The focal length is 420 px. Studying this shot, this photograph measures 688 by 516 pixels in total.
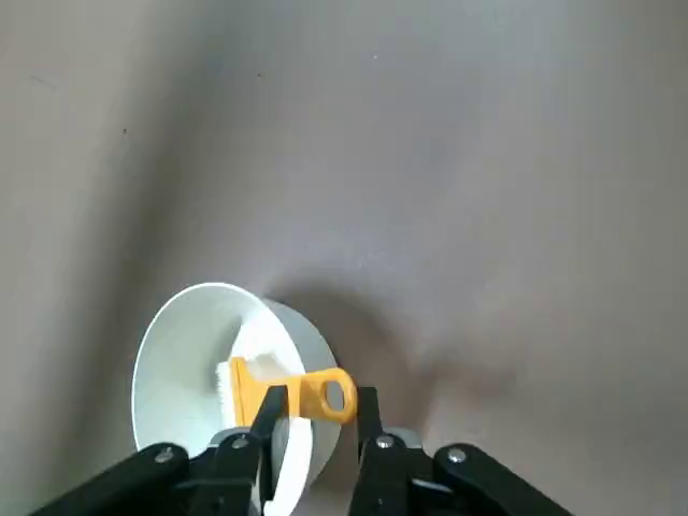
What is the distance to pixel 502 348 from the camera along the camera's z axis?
17.4 centimetres

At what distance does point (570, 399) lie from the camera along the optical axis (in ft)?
0.525

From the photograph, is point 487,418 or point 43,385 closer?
point 487,418

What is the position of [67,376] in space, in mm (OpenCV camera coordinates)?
(-229, 96, 340)

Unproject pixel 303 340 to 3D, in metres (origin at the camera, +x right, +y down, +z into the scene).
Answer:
(-0.018, 0.035, 0.184)

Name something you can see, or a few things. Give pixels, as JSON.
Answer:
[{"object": "brush", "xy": [259, 399]}]

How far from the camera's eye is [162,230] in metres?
0.293

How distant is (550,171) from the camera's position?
0.170 metres

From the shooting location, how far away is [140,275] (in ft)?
0.990

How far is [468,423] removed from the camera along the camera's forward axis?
178 mm

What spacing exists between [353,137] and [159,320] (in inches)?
5.42

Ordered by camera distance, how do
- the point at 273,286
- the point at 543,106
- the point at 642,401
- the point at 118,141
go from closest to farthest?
1. the point at 642,401
2. the point at 543,106
3. the point at 273,286
4. the point at 118,141

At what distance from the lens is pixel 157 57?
1.036 feet

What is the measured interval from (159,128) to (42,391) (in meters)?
0.251

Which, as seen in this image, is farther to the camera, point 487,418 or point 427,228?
point 427,228

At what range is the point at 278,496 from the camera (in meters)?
0.181

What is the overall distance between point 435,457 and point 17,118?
0.524m

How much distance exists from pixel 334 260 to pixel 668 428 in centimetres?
15.1
